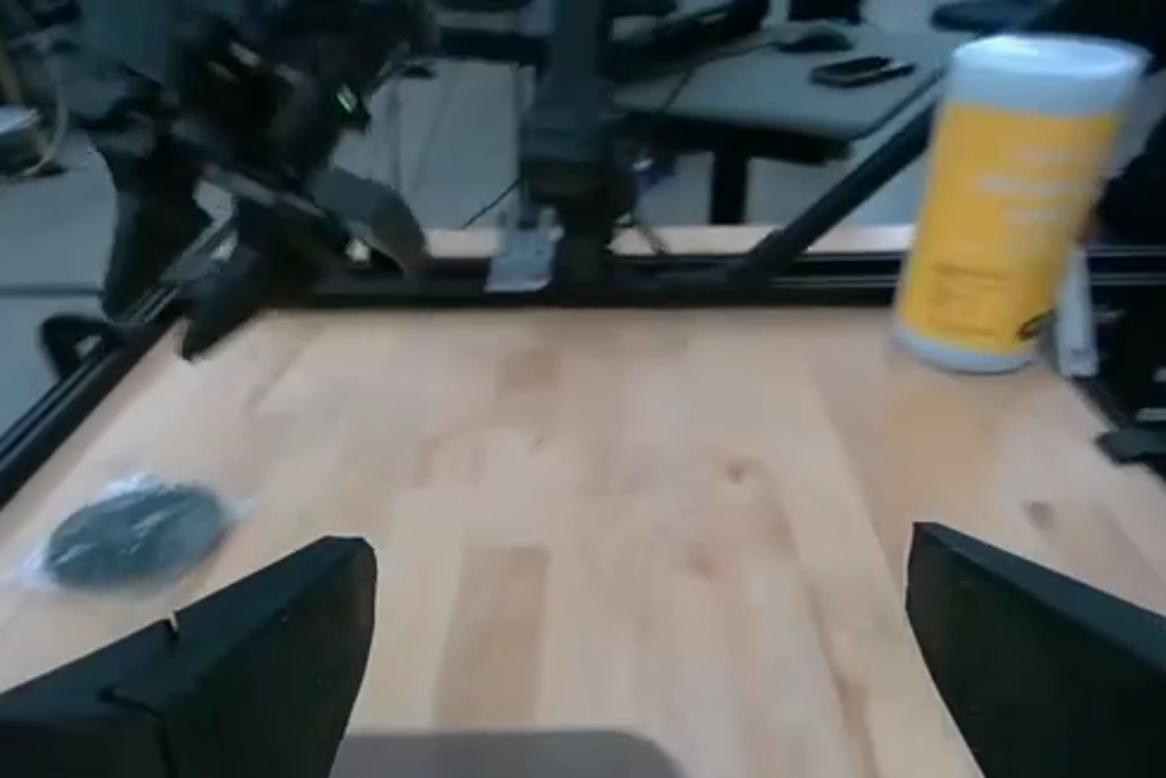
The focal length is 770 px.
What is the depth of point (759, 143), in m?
0.920
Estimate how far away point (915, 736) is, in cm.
33.5
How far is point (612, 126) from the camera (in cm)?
59.2
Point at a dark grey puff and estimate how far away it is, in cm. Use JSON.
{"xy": [131, 539], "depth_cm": 43.5}
